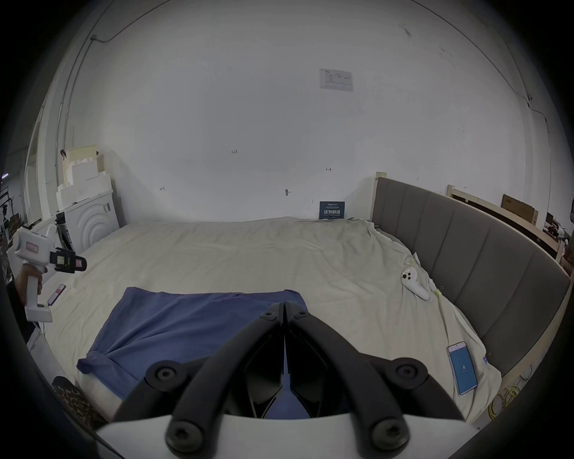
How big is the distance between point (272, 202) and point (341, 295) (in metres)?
0.803

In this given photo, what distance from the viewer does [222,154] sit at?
995 mm

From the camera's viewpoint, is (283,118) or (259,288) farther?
(283,118)

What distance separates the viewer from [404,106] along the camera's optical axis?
0.815 metres

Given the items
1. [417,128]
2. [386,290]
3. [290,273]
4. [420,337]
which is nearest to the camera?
[420,337]

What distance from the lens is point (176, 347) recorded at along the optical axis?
0.938ft

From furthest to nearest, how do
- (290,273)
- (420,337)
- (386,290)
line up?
1. (290,273)
2. (386,290)
3. (420,337)

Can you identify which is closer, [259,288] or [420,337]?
[420,337]

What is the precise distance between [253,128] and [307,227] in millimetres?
705

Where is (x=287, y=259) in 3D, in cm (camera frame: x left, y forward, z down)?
(0.1, 65.3, 11.5)

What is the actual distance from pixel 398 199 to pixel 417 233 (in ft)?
0.738

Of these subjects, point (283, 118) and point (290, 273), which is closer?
point (290, 273)

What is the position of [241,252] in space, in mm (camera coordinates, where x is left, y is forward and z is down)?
(195, 706, 99)

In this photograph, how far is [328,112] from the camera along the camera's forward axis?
0.889 m

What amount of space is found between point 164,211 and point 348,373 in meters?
1.509

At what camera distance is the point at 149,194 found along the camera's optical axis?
3.573ft

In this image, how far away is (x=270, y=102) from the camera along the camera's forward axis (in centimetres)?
86.6

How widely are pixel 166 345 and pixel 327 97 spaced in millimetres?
1379

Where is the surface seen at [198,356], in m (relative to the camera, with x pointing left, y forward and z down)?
(0.201, 0.282, 0.287)

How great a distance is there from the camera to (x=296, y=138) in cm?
96.3

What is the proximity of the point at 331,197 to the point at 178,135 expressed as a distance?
3.850 ft

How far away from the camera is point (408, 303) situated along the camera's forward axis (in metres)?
0.392

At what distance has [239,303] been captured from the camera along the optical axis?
0.436 metres
